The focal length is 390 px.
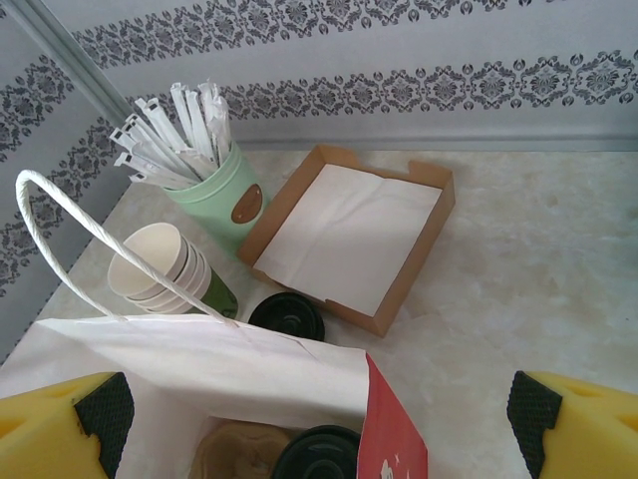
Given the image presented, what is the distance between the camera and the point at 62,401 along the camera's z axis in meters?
0.07

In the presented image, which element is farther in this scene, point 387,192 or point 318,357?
point 387,192

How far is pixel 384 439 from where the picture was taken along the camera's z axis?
0.18 metres

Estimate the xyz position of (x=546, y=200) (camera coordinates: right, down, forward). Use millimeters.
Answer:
(274, -52, 468)

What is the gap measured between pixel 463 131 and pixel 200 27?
1.368 feet

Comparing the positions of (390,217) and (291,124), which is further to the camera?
(291,124)

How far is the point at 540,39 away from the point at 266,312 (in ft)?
1.46

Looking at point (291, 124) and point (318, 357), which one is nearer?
point (318, 357)

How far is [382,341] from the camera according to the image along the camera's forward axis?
0.43 meters

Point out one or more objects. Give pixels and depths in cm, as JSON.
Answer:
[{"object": "brown cup carrier", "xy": [235, 455], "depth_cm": 38.8}, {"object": "loose black lid", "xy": [287, 317], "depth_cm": 46.5}]

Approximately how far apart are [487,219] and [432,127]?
186 mm

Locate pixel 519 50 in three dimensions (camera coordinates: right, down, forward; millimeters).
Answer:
(237, -228, 458)

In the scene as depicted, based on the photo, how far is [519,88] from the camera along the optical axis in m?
0.49

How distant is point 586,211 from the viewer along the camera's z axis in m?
0.44

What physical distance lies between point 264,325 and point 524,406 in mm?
397

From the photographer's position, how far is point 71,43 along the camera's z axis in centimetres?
68.1

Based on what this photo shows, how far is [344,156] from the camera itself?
565mm

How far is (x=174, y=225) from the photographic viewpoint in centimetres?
66.5
